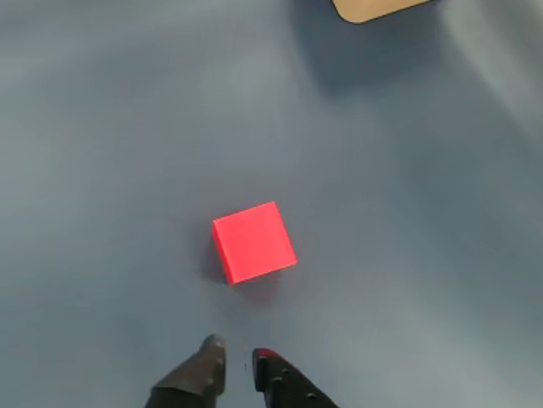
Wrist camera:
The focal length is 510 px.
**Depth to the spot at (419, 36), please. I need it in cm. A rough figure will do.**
Maybe 30 centimetres.

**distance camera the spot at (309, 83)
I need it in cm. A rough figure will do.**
Estimated at 28 centimetres.

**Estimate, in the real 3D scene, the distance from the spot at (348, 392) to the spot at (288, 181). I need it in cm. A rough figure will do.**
I get 11 centimetres.

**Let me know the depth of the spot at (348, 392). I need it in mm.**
The spot at (348, 392) sits about 241 millimetres away.

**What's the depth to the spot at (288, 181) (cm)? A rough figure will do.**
Estimated at 27 centimetres.

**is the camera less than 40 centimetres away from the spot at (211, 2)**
yes

